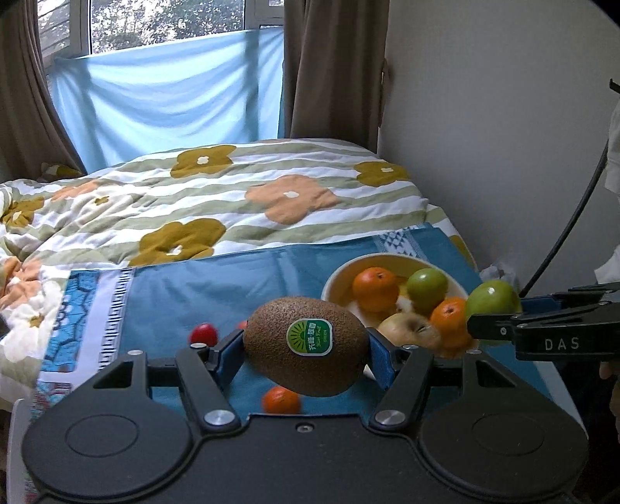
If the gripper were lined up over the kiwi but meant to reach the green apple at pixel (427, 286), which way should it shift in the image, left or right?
right
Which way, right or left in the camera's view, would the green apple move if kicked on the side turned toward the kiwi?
right
